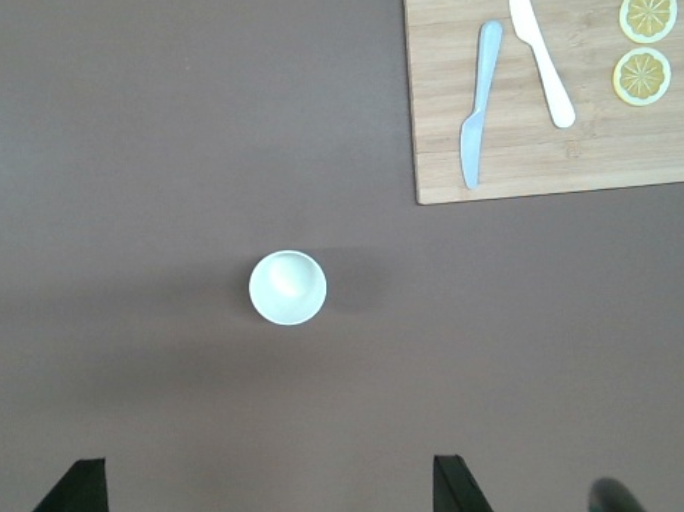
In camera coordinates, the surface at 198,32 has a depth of 59.1 cm.
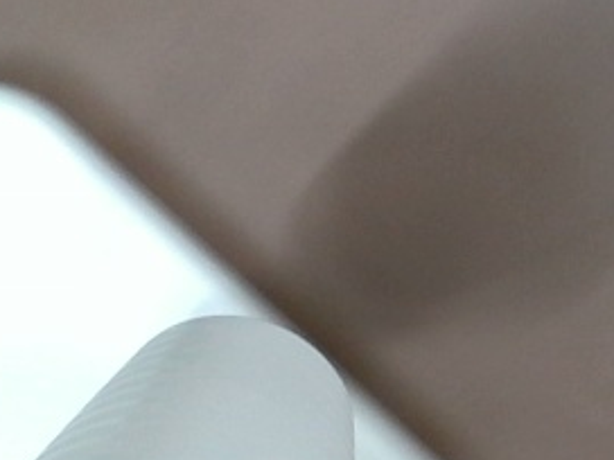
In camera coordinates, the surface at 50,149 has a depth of 26.5 cm.
